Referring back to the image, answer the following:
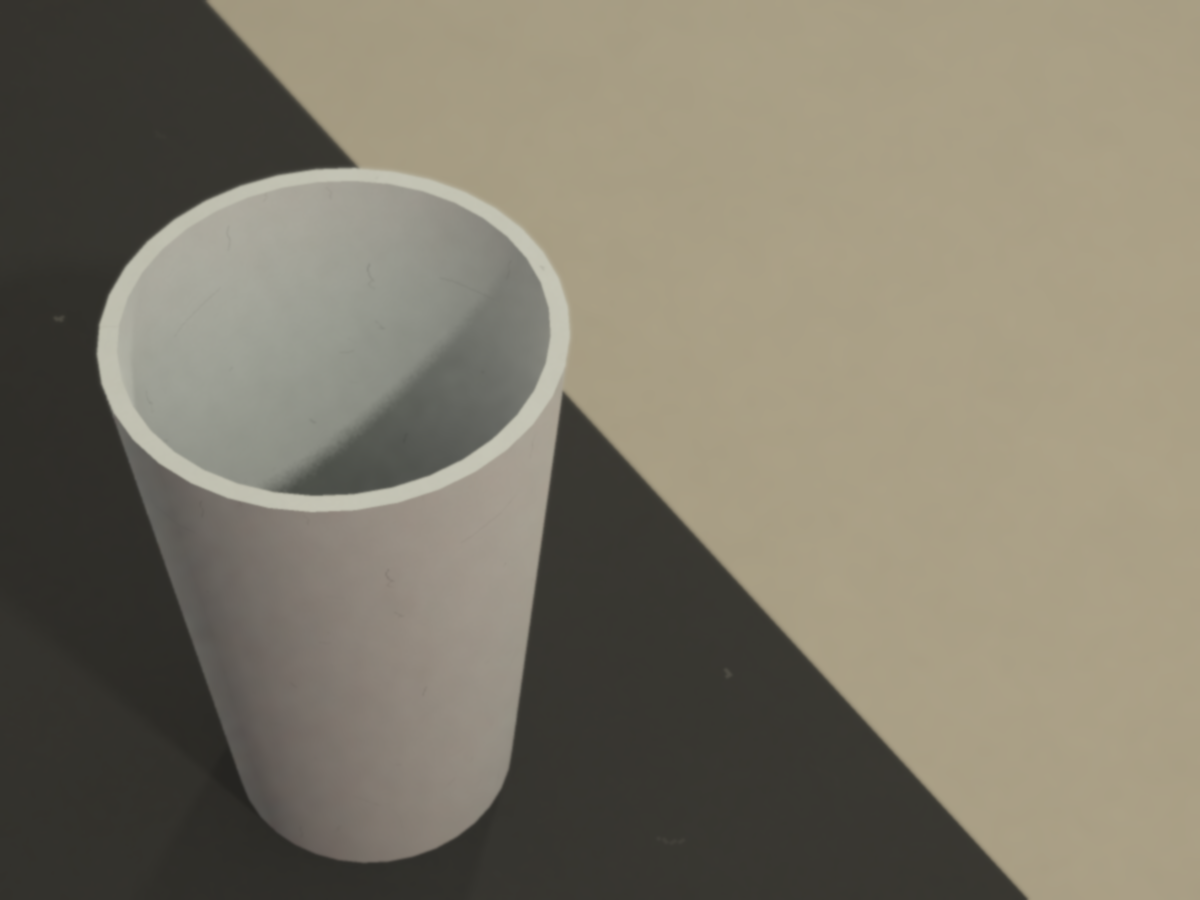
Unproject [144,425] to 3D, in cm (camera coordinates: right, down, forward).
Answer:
(-6.8, -0.4, 40.0)

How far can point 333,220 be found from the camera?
1.445 feet

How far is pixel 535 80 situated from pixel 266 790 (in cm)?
117.0

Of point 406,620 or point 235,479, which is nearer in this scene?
point 406,620

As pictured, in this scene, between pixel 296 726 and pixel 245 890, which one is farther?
pixel 245 890

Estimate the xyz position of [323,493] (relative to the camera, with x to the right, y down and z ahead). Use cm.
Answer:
(-5.0, 0.8, 48.2)

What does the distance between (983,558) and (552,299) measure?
0.98 m

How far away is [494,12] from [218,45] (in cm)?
103.6

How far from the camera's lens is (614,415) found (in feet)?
4.70

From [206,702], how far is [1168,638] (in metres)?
0.91

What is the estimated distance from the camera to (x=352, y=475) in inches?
18.92

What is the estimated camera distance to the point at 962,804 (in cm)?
127.2

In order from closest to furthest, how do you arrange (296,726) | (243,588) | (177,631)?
(243,588) → (296,726) → (177,631)

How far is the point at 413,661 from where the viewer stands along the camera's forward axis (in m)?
0.43

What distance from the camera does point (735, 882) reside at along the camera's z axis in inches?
18.89

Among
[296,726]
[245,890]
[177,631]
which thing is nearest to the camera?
[296,726]

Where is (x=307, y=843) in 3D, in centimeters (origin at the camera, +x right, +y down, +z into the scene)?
(-5.3, 7.1, 48.1)

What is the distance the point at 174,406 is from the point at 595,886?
116 millimetres

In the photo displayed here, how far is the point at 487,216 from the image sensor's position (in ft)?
1.41

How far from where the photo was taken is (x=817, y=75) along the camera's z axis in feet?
5.29

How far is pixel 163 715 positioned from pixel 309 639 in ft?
0.30

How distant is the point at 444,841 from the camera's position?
48.4cm
